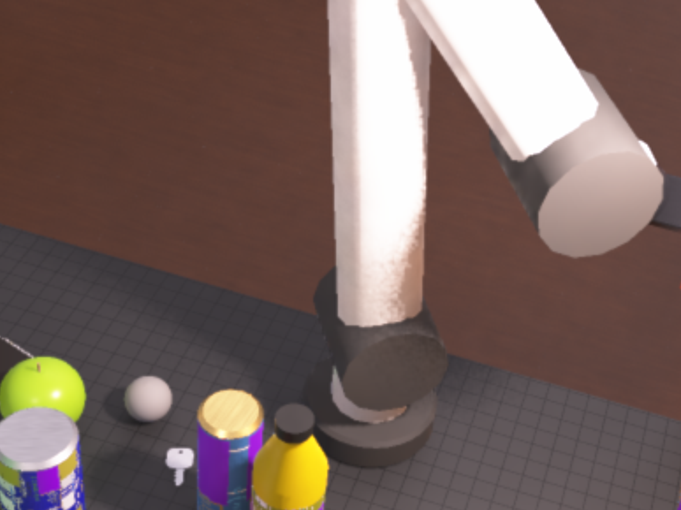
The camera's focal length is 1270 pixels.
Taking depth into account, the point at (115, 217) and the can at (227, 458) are 1.786 m apart.
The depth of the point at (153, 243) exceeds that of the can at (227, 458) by 1.673 m.
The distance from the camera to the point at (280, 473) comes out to 0.990 m.
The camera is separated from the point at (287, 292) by 2.644 m.
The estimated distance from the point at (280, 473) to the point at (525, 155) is 0.311 m.
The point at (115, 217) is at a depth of 2.779 m.
